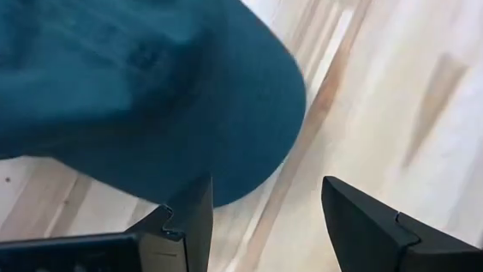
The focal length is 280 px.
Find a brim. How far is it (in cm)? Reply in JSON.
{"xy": [228, 137], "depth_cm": 20.0}
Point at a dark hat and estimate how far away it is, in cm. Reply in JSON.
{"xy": [142, 81], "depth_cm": 15.2}
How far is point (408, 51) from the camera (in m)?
0.27
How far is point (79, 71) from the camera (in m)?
0.14
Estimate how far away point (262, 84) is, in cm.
20.6
